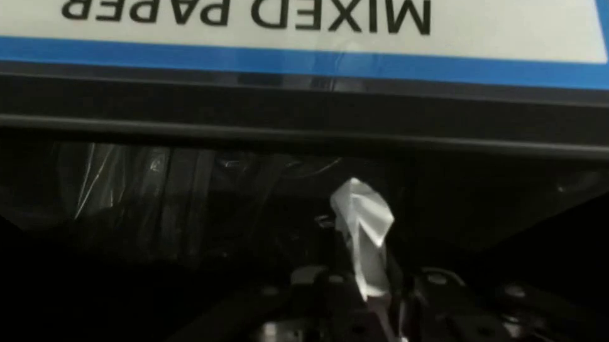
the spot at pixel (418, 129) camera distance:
6.7 inches
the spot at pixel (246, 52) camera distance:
7.0 inches
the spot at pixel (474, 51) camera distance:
7.2 inches
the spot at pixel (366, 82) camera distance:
6.9 inches
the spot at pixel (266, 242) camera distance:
20.9 inches
